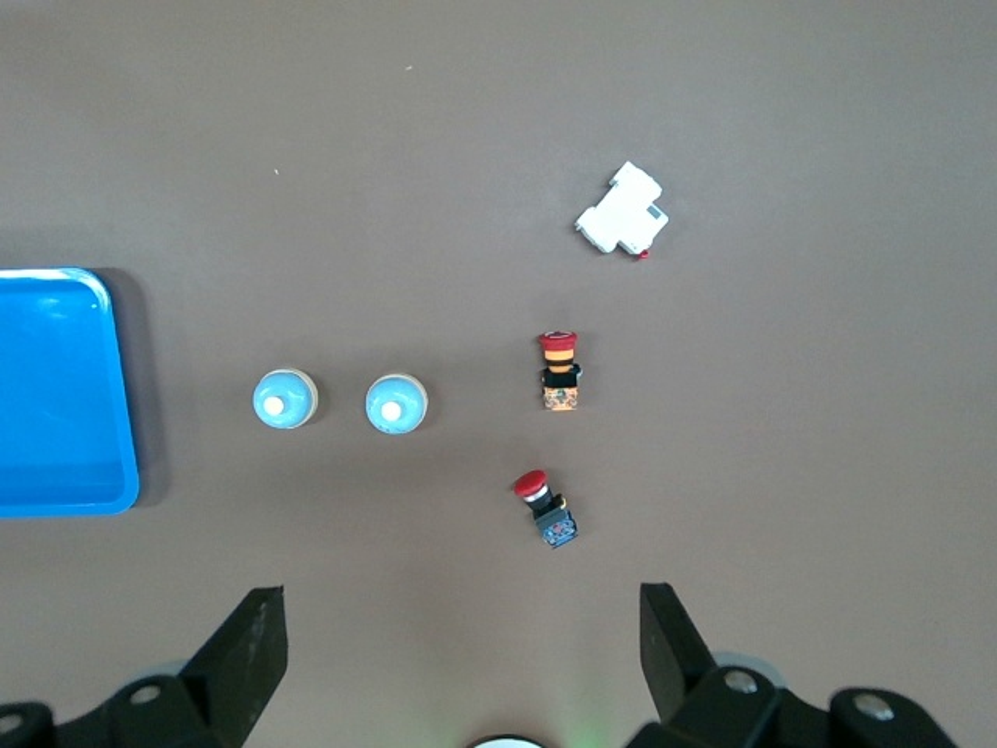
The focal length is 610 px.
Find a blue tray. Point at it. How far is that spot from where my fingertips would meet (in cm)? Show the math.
Where the fingertips would meet: at (462, 596), depth ~ 16.4 cm
Blue tray: at (67, 451), depth ~ 66.4 cm
Forward = object depth - fingertip depth = 66.4 - 16.4 = 50.0 cm
Right of the fingertips ~ -47.2 cm
Down from the fingertips ~ 2.3 cm
Distance = sqrt(forward**2 + right**2 + down**2) = sqrt(50.0**2 + (-47.2)**2 + 2.3**2) = 68.8 cm
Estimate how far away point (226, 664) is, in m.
0.12
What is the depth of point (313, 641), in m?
0.70
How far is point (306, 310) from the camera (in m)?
0.63
